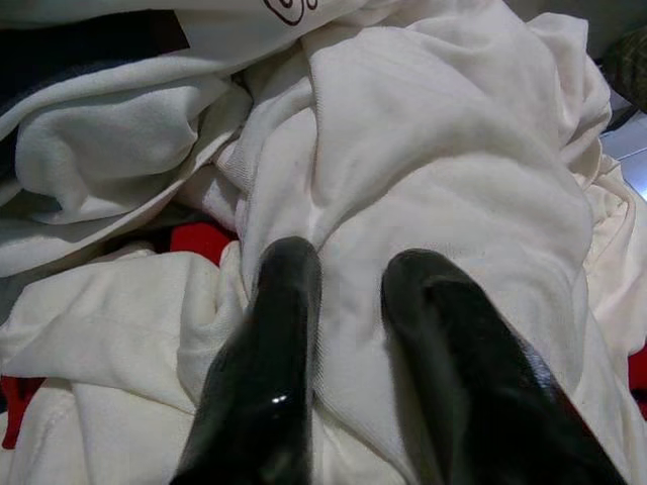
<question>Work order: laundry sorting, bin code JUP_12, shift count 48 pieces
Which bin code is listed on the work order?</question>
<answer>JUP_12</answer>
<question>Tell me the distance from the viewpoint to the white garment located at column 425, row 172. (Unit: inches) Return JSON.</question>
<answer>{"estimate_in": 5.1}</answer>
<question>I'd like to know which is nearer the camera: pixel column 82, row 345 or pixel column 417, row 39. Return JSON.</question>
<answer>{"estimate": "pixel column 82, row 345"}</answer>
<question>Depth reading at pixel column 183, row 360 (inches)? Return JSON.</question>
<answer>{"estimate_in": 4.1}</answer>
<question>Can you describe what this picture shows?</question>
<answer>Two glossy black gripper fingers are poised over a rumpled heap of mostly off-white fabric, with bits of red and a dark patch showing.</answer>
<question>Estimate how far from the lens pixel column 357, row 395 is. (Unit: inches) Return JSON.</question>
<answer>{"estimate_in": 3.6}</answer>
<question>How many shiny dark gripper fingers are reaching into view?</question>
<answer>There are two gripper fingers.</answer>
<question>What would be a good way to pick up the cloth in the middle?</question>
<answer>Pinch a raised fold of the fabric and lift it slowly so that it doesn't drag the other pieces along.</answer>
